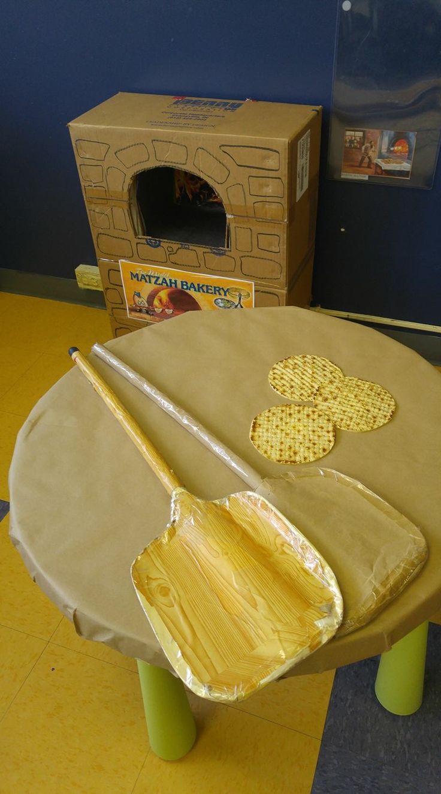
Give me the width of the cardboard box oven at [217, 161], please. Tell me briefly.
Around 0.42 m, I'd say.
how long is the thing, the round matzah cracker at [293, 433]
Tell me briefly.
0.14 m end to end.
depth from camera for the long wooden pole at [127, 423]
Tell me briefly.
Close to 1.45 m.
